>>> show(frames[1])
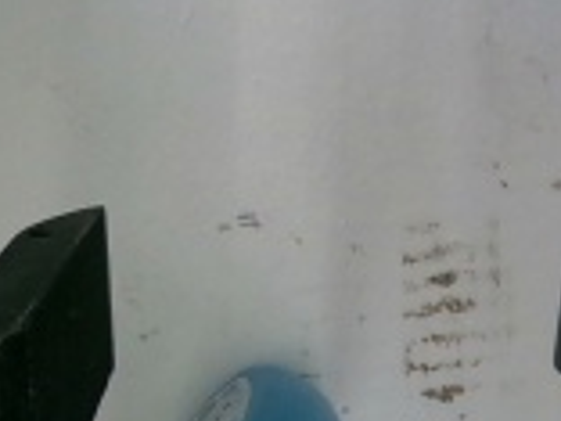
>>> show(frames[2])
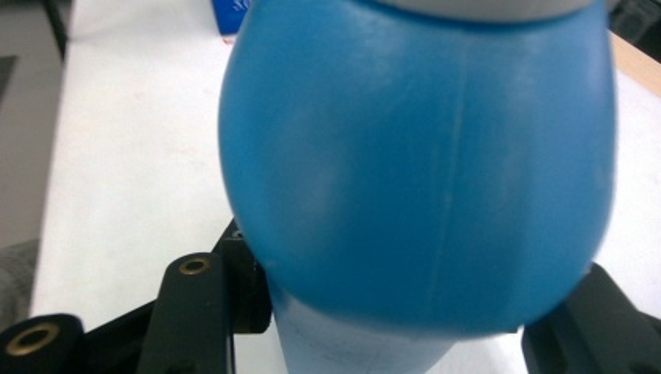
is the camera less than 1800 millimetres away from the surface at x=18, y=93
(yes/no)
Yes

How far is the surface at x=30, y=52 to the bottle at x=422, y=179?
1951 millimetres

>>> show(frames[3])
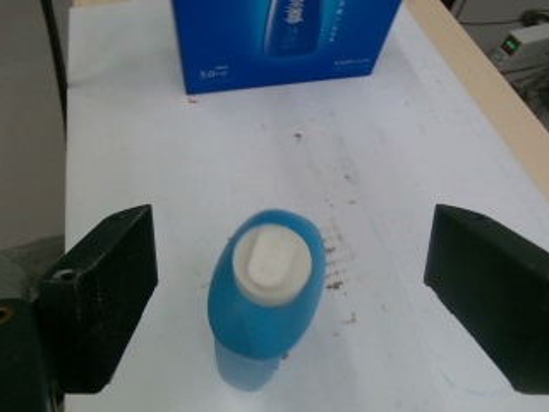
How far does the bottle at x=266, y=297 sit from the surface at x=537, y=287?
93 millimetres

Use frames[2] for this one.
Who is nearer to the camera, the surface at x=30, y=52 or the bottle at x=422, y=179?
The bottle at x=422, y=179

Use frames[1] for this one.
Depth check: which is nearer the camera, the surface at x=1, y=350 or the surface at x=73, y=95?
The surface at x=1, y=350

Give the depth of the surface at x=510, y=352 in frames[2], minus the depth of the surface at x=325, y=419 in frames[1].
-86 millimetres

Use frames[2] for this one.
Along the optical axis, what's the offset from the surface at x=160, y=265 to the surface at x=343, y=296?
-142 millimetres

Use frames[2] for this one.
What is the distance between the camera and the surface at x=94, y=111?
270 millimetres

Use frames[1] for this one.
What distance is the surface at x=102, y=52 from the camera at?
303 millimetres

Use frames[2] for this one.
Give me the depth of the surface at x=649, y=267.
208 millimetres

